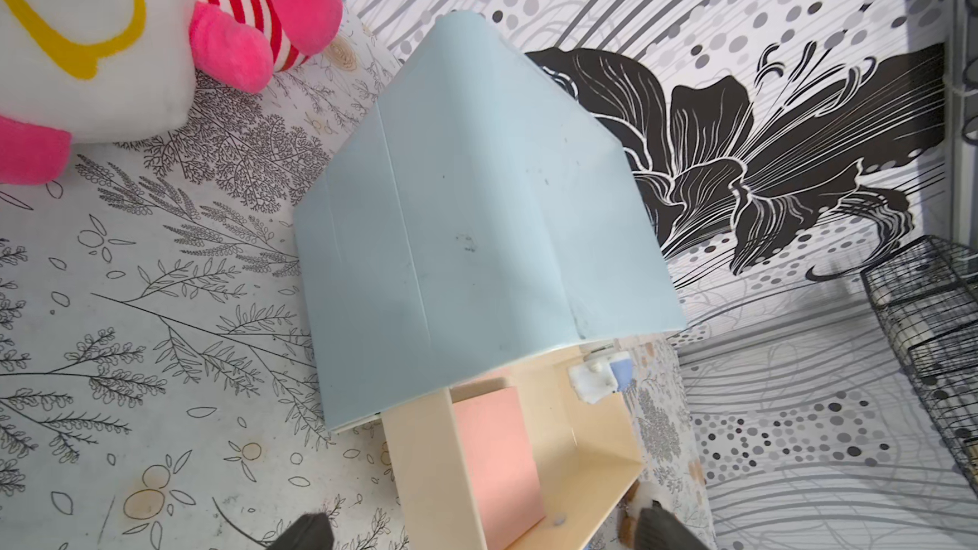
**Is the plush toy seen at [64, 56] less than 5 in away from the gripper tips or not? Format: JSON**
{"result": false}

